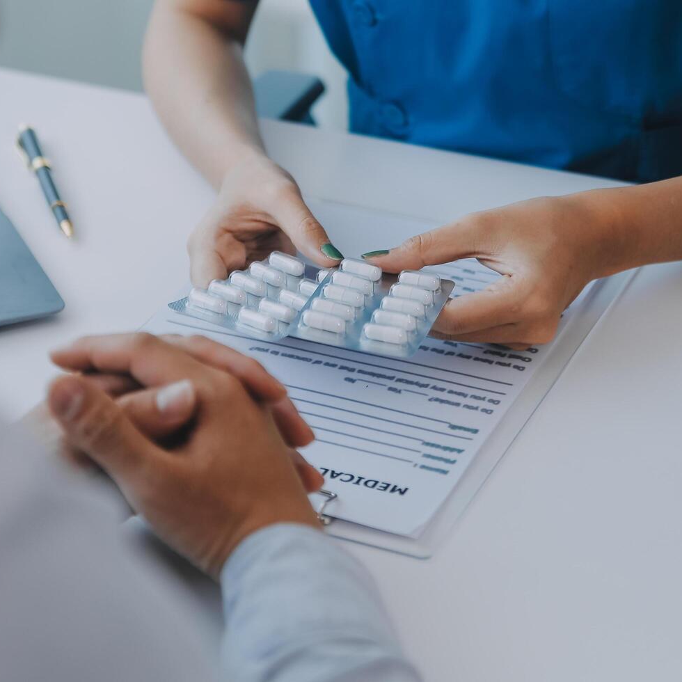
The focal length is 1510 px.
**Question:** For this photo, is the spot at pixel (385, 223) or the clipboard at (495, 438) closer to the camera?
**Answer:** the clipboard at (495, 438)

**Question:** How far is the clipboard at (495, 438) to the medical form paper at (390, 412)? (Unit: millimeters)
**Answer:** approximately 59 mm

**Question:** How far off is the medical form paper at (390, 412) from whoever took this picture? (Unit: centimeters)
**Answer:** approximately 81.3 cm

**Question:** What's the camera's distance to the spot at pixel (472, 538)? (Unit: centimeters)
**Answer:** approximately 73.9 cm

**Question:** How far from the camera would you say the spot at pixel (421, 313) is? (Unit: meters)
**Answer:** approximately 0.820 m

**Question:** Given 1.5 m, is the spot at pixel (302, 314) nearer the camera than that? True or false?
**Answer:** true

